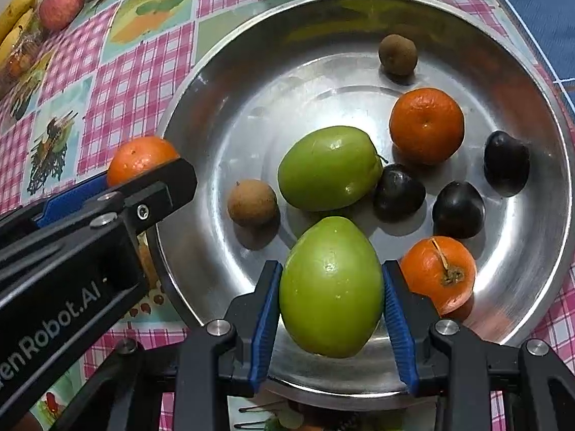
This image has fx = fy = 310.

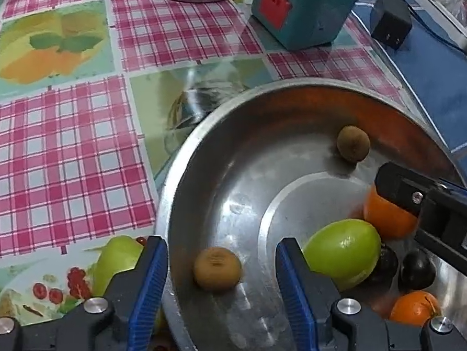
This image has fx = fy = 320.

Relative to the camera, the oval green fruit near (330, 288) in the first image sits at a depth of 0.091 metres.
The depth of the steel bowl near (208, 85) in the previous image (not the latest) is 0.176 metres.
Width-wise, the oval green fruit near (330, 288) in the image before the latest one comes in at 0.034 metres.
